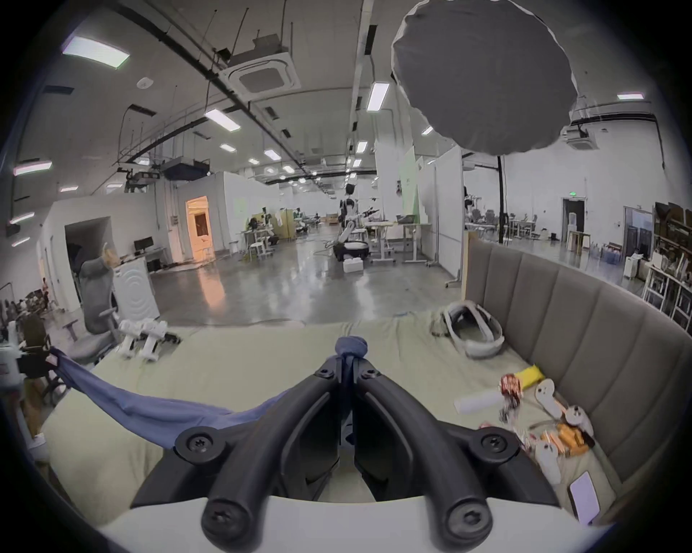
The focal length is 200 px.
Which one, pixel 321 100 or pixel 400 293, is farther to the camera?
pixel 321 100

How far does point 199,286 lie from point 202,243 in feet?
12.457

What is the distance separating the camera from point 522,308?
1.697 feet

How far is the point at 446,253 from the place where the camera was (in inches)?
112.73

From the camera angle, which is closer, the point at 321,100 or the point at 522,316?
the point at 522,316

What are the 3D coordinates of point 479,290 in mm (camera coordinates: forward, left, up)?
(767, -579, -59)

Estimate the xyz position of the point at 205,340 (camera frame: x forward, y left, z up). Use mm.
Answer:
(806, 678, -305)

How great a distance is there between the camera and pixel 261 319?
6.786 feet

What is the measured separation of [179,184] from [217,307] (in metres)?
6.509

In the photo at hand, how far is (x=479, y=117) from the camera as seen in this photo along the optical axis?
1.914ft

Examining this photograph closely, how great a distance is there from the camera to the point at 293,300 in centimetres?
250.0

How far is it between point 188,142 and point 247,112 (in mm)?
3413

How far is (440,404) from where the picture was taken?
1.446 ft

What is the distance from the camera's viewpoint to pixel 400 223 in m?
3.545

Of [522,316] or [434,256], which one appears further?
[434,256]

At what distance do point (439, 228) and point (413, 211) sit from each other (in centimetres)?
61.7

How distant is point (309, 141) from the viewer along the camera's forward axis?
21.664 feet

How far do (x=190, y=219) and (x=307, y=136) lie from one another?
205.64 inches

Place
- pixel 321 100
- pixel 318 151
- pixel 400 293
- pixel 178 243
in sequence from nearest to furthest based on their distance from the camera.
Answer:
pixel 400 293, pixel 321 100, pixel 178 243, pixel 318 151

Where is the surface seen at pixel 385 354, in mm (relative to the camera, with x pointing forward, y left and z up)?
(682, -140, -272)

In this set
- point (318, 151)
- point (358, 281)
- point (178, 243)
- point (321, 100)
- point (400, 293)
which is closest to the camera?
point (400, 293)

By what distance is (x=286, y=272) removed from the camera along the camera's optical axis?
3.758 meters

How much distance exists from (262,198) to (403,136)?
5.221 metres
